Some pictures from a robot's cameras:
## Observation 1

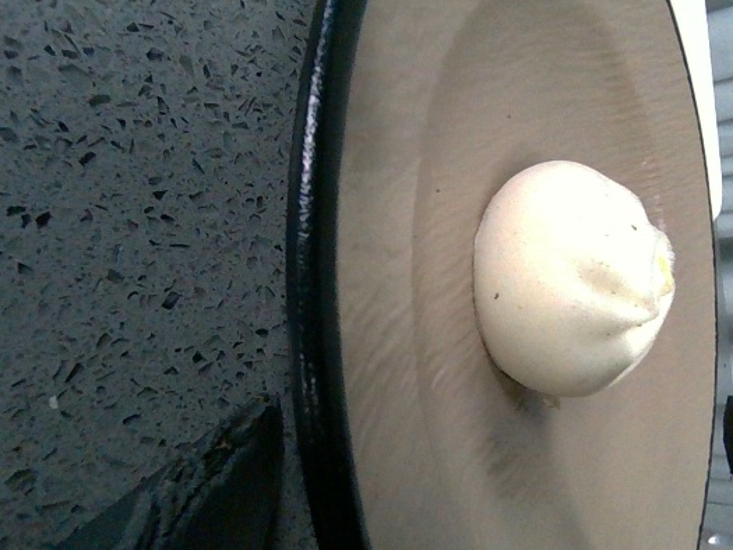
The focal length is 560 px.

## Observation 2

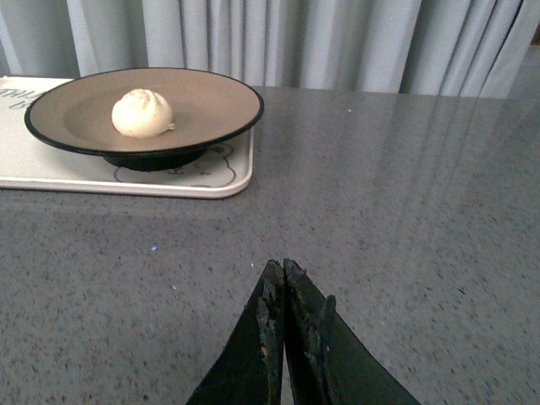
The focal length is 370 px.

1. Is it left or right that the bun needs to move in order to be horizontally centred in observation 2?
right
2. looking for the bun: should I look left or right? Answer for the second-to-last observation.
right
